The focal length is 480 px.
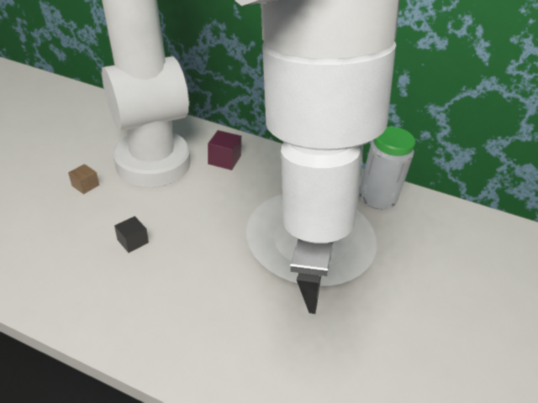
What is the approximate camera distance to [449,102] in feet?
3.488

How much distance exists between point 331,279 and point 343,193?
1.268 ft

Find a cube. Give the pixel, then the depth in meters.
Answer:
(83,179), 0.733 meters

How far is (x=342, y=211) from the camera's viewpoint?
280mm

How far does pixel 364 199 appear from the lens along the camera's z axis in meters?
0.770

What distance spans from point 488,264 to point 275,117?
0.553 m

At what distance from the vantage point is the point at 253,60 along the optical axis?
1.201m

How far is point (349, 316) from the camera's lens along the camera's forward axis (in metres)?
0.614

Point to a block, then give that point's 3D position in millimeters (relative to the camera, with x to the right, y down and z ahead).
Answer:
(224, 149), at (-73, -86, 795)

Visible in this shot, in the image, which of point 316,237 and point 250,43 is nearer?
point 316,237

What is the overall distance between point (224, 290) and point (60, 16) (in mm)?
1118

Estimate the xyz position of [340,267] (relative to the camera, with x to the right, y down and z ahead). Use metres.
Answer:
(0.099, 0.091, 0.662)

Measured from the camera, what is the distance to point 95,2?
1290mm

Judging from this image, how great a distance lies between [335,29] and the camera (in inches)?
8.93

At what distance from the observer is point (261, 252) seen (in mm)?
669

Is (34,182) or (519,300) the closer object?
(519,300)

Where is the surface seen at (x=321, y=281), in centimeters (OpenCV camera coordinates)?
(7.0, 10.7, 63.6)

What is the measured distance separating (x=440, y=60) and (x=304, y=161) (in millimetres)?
874

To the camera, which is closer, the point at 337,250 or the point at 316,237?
the point at 316,237
